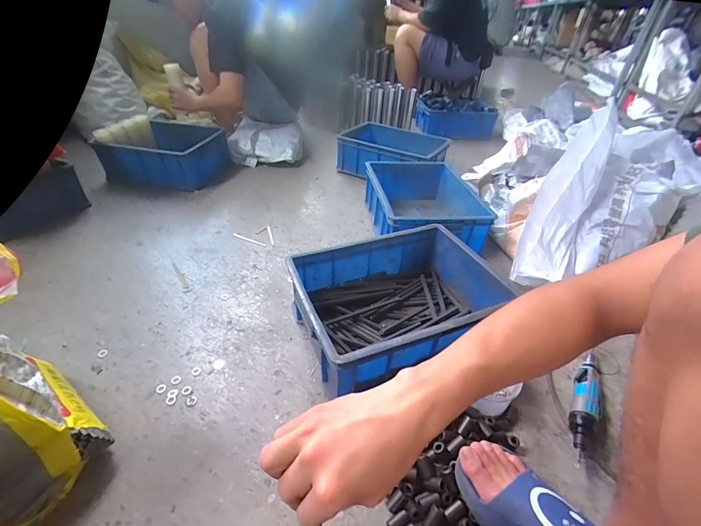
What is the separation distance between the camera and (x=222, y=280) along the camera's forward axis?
2.834 ft

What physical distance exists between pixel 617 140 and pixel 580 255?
0.425 m

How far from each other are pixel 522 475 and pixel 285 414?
1.231ft

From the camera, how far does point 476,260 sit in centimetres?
74.3

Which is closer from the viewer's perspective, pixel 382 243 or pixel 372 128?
pixel 382 243

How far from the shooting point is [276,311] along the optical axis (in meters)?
0.780

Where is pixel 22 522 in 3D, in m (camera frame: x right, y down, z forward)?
(-0.441, 0.349, 0.448)

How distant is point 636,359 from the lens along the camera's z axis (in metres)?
0.256

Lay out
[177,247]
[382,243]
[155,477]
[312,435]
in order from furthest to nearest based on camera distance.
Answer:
[177,247], [382,243], [155,477], [312,435]

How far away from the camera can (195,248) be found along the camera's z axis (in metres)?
0.971

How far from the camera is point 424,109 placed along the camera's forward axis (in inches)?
77.70

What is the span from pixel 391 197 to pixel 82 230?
40.96 inches

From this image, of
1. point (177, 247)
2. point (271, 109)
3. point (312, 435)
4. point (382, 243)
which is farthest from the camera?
point (271, 109)

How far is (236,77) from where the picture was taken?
1.323m

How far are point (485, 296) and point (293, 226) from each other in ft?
2.056

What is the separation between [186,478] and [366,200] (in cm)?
93.4

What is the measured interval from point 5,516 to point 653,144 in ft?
5.571

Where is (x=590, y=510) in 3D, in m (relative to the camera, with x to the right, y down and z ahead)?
(0.355, 0.366, 0.493)

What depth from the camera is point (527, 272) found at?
829 mm

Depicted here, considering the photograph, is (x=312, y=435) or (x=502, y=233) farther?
(x=502, y=233)

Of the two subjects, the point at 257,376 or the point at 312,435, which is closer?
the point at 312,435

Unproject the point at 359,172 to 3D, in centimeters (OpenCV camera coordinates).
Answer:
(3.8, -37.5, 137.9)

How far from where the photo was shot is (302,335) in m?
0.726
